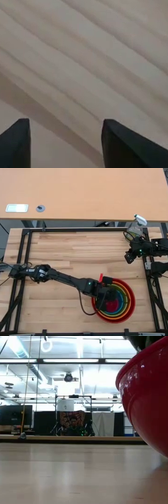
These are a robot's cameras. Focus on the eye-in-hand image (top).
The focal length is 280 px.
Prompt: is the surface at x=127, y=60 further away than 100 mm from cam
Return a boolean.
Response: true

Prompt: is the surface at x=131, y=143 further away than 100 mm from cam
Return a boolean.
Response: false

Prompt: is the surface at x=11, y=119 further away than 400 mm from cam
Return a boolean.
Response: false

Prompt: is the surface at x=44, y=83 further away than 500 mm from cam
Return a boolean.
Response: false

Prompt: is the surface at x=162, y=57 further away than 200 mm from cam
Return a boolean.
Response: true

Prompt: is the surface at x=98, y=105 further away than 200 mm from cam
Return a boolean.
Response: true

